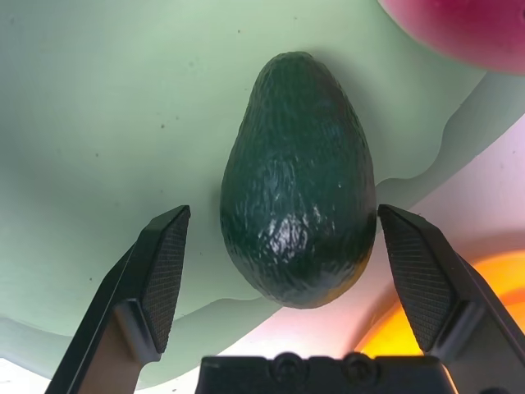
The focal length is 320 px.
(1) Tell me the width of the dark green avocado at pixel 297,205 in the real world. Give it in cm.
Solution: Probably around 5.4 cm.
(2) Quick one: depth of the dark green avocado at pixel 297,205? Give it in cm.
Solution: Somewhere near 10.0 cm.
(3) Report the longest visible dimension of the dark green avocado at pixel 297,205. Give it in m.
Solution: It measures roughly 0.092 m.
